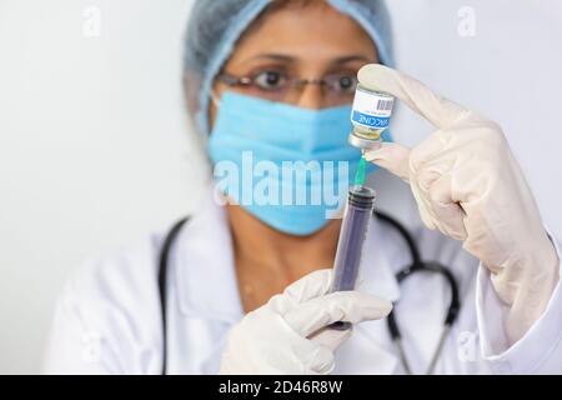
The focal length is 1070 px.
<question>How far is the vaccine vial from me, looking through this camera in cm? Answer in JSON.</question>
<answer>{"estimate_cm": 71.6}</answer>
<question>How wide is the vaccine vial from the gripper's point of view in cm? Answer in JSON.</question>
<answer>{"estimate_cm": 2.5}</answer>
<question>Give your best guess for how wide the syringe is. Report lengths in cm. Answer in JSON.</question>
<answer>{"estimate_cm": 1.7}</answer>
